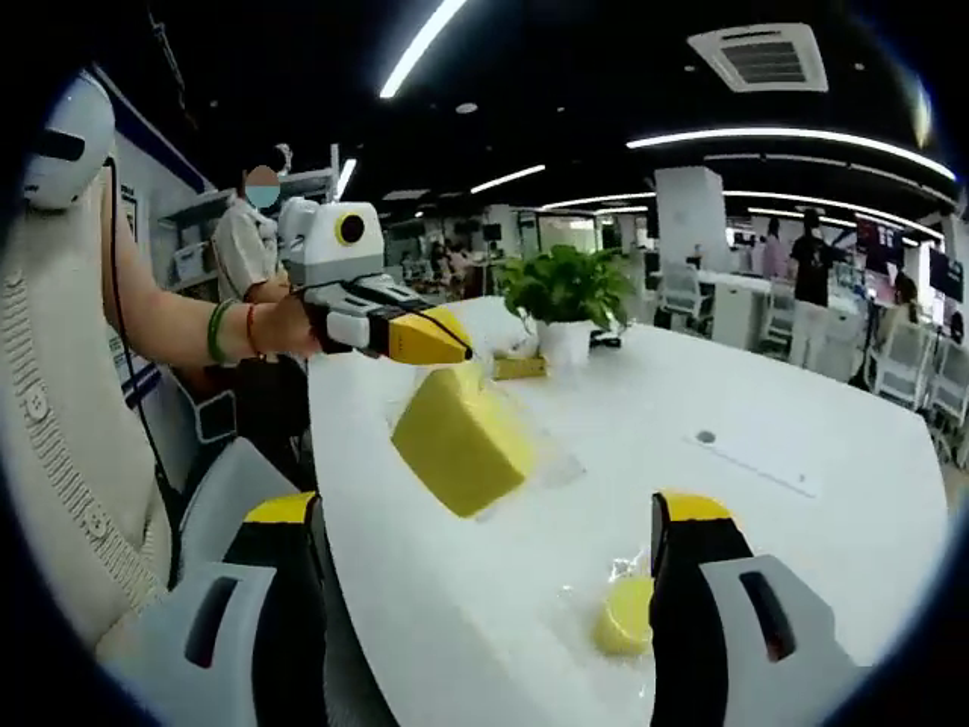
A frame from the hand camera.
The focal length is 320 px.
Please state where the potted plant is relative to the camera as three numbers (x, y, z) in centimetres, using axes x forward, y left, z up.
(72.9, -19.8, 16.6)
